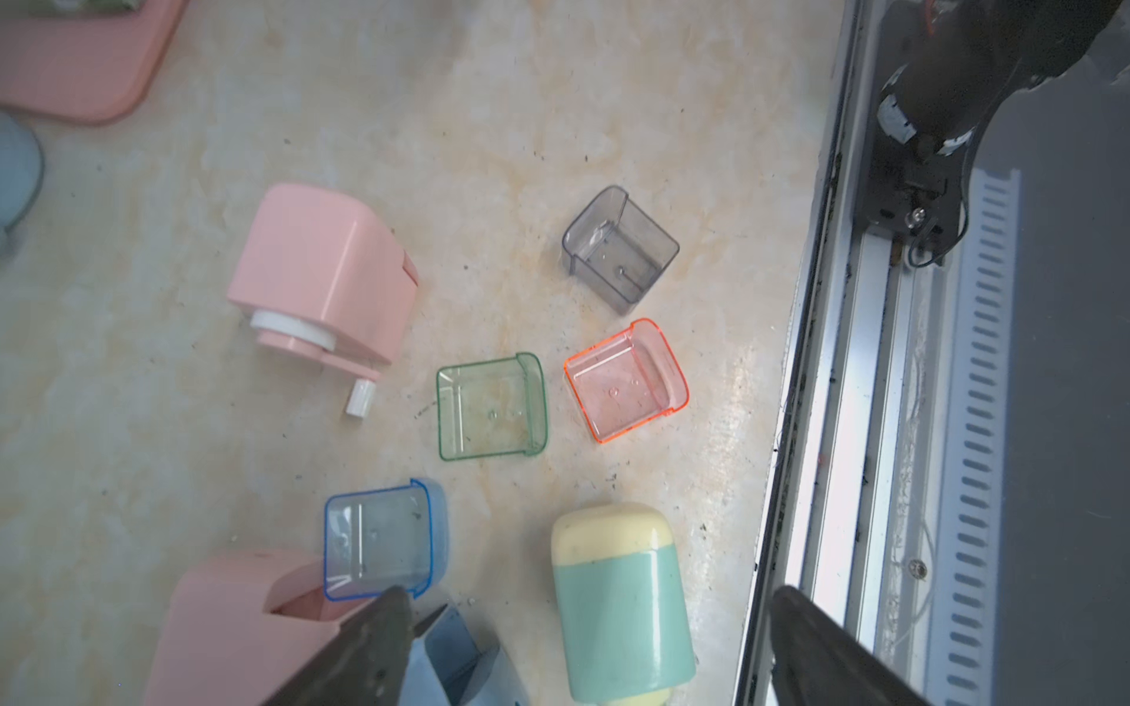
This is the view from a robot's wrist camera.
How far back from the lens is the grey tray seen at column 617, row 250? Answer in centimetres. Just the number.
Answer:
26.6
How far back from the lens is the pink sharpener seen at column 323, row 269? Answer in centimetres. Just the number.
Answer:
18.1
How far back from the lens is the green tray seen at column 489, row 406? Answer in centimetres. Just the number.
Answer:
24.4
How far back from the lens is the green-and-cream sharpener seen at column 617, row 612? Answer in centimetres. Just the number.
Answer:
15.7
How far back from the lens is the orange tray seen at column 623, row 379? Answer in centimetres. Just the number.
Answer:
25.2
How far back from the lens is the blue tray seen at column 379, row 538? Answer in centimetres. Just the number.
Answer:
22.4
